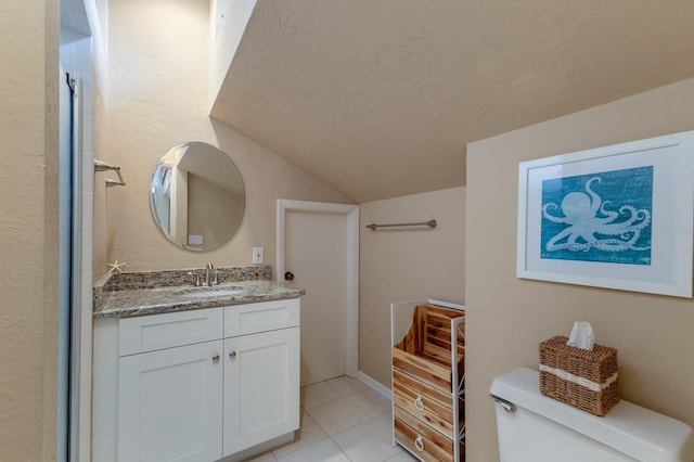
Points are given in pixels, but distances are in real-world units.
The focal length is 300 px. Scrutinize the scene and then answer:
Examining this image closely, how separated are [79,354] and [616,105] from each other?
2.22 meters

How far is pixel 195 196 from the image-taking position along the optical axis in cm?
207

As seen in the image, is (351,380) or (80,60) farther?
(351,380)

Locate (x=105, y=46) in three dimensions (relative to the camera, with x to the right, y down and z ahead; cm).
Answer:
(-142, -109, 175)

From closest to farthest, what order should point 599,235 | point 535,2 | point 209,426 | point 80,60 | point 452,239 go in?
point 535,2
point 599,235
point 80,60
point 209,426
point 452,239

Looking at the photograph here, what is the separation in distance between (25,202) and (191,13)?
2151 millimetres

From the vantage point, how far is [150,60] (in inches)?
76.2

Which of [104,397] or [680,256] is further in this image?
[104,397]

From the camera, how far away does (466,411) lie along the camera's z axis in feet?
4.79

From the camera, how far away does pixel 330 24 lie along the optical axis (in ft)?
3.67

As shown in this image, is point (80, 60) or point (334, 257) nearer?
point (80, 60)

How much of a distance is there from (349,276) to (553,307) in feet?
5.90

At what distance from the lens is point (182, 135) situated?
2.04 metres

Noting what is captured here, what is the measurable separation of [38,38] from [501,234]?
4.99 feet

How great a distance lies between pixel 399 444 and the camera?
1.80 meters

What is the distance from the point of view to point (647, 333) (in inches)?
36.6

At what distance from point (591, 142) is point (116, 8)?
2.64 meters

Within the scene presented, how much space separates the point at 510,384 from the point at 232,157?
6.98ft

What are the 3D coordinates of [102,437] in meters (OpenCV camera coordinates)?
(-1.10, 0.93, 1.35)

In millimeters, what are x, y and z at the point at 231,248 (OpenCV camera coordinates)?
(-844, 131, 2182)

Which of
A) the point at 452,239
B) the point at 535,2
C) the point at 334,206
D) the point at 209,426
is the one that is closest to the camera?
the point at 535,2

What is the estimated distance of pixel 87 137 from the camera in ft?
3.93

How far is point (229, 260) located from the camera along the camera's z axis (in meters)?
2.17
